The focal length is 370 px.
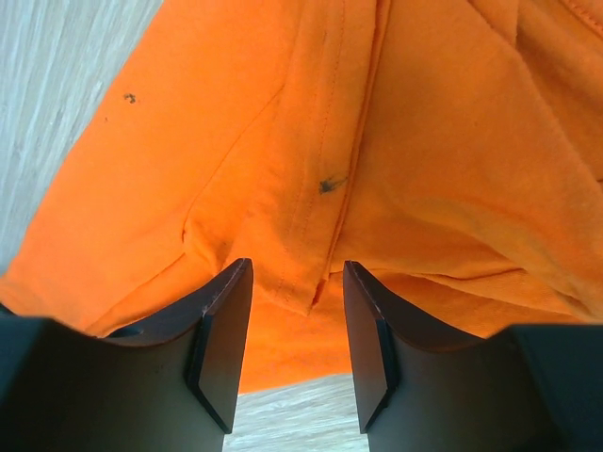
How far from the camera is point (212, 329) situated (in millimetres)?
84

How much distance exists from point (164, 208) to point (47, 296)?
273 mm

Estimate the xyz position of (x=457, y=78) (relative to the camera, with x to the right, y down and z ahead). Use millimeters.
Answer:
(50, -48, 118)

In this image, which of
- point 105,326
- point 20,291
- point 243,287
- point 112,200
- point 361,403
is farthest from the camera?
point 20,291

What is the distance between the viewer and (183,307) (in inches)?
3.65

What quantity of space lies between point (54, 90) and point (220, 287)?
245mm

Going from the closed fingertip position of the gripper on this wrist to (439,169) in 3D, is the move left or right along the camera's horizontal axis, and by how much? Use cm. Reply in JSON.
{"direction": "right", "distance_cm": 5.1}

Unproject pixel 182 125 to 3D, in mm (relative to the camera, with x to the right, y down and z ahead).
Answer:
(-65, -54, 197)

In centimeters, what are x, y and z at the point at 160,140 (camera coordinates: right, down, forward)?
(-8.1, -4.9, 21.0)

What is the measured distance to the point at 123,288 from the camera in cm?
30.3

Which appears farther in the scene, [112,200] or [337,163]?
[112,200]

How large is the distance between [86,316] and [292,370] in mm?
259

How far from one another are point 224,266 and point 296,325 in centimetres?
5.2

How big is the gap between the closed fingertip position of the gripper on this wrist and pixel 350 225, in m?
0.031

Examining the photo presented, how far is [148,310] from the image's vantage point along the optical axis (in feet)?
0.989

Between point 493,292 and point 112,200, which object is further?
point 112,200

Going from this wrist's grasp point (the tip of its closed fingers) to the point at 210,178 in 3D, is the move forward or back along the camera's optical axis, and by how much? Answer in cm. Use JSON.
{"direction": "forward", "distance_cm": 5.1}

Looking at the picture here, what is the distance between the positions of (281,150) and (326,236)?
1.70 inches

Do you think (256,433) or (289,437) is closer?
(289,437)

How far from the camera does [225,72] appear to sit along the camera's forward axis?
6.69 inches

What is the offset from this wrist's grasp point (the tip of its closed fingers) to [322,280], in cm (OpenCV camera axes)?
(1.2, 0.8, 2.7)

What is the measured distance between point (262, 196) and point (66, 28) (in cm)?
17.8

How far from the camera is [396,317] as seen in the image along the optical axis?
8.7 cm

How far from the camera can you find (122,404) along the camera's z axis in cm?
5.1

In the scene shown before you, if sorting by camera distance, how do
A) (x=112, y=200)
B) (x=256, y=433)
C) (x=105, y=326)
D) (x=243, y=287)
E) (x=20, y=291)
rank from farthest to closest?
(x=20, y=291), (x=105, y=326), (x=256, y=433), (x=112, y=200), (x=243, y=287)

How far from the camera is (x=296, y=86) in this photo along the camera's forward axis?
152mm

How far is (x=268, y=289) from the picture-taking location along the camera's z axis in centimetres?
18.3
